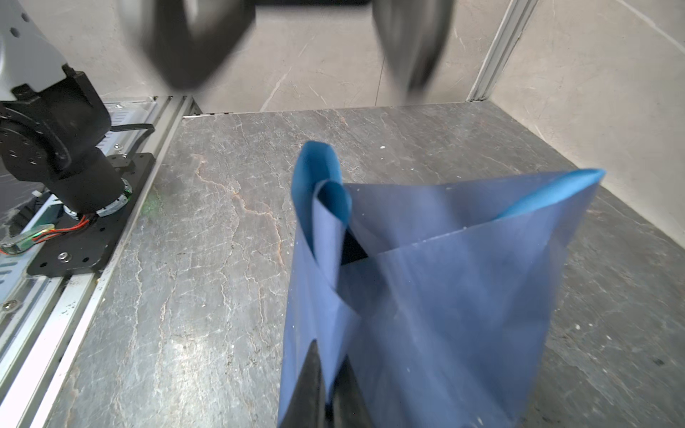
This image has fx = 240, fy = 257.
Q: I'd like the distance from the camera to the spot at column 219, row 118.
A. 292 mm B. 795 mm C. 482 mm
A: C. 482 mm
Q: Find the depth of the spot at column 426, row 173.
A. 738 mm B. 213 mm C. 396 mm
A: C. 396 mm
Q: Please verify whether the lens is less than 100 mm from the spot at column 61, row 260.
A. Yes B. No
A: B. No
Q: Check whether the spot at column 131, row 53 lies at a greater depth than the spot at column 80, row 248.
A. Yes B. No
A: A. Yes
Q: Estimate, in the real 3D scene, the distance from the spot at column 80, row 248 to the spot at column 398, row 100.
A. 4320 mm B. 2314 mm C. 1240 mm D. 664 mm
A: D. 664 mm
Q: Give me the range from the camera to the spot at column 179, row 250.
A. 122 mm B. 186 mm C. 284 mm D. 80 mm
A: C. 284 mm
